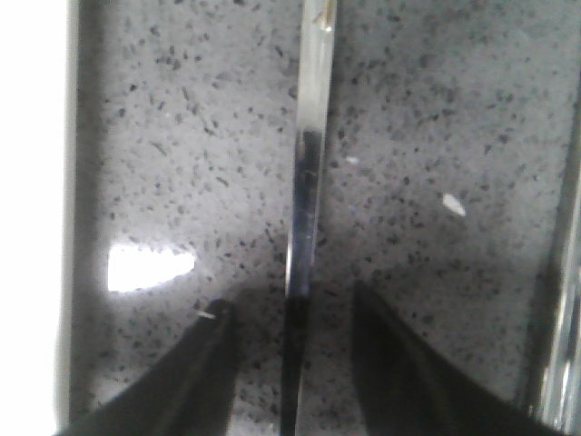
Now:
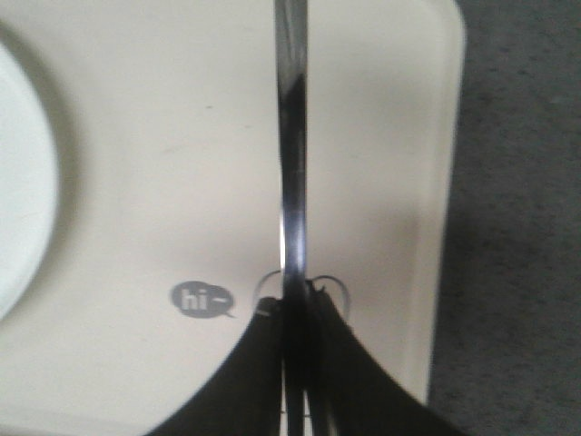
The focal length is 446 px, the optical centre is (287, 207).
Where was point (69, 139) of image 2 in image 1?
out of view
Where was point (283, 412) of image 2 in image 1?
moved
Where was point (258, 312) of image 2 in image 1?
on the gripper
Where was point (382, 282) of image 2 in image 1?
out of view
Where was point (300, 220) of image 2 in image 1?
moved
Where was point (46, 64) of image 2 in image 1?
out of view
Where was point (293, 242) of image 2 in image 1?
moved
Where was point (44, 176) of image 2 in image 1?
out of view
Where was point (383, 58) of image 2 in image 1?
out of view
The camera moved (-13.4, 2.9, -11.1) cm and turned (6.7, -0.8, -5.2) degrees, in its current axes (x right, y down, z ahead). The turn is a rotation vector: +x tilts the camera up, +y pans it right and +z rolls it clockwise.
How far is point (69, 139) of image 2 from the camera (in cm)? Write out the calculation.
Same point in image 1: out of view, so can't triangulate
Depth ≈ 22.5 cm
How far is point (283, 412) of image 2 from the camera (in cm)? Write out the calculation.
Same point in image 1: it moved, so can't triangulate
Depth ≈ 11.3 cm
